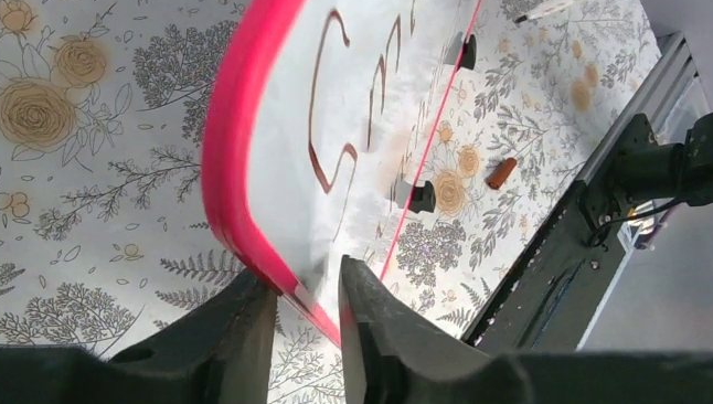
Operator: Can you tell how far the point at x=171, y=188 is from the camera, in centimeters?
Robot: 29.1 cm
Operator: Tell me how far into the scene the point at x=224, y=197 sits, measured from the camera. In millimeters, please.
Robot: 75 mm
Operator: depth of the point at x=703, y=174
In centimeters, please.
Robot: 52.1 cm
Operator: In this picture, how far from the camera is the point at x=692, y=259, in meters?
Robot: 0.723 m
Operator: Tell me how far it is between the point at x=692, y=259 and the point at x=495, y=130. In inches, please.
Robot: 17.7 in
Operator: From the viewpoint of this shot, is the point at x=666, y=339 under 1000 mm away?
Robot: Yep
